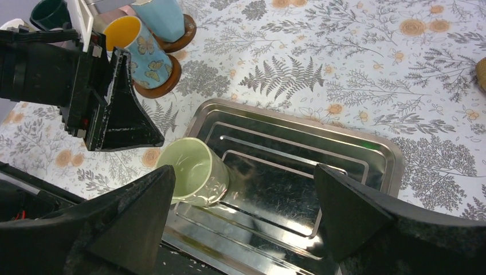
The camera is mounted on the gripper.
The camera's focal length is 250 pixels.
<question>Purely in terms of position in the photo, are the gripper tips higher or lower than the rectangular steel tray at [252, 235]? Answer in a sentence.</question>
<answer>The gripper tips are higher in the photo.</answer>
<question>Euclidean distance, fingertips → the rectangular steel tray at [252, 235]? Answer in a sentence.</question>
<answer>The gap from the gripper tips to the rectangular steel tray at [252, 235] is around 249 mm.</answer>
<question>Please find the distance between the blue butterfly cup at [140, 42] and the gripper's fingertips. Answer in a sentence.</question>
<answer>Distance from the claw tips to the blue butterfly cup at [140, 42] is estimated at 373 mm.</answer>
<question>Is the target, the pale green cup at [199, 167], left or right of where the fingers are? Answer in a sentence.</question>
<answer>To bring the tool in line with the pale green cup at [199, 167], nudge it left.</answer>
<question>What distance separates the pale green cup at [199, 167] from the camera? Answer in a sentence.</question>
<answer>As far as I can tell, the pale green cup at [199, 167] is 425 mm from the camera.</answer>
